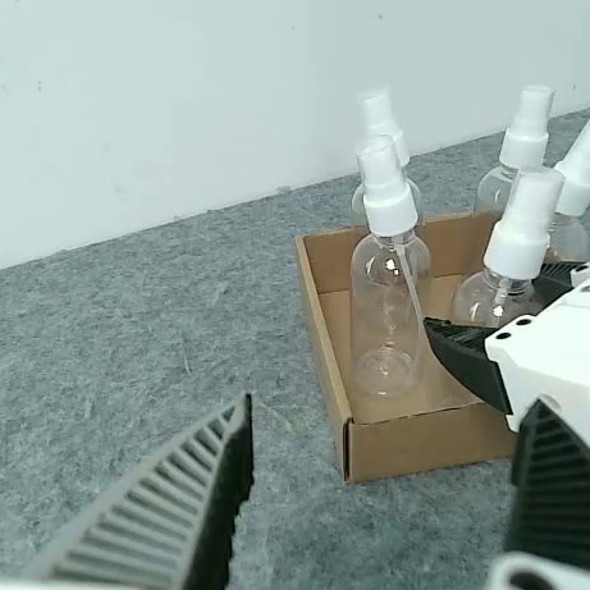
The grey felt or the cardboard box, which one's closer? The cardboard box
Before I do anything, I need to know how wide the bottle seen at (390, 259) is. Roughly 4.0 cm
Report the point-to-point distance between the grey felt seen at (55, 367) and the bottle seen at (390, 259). Roughly 23.0 cm
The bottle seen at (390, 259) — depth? Roughly 27.8 cm
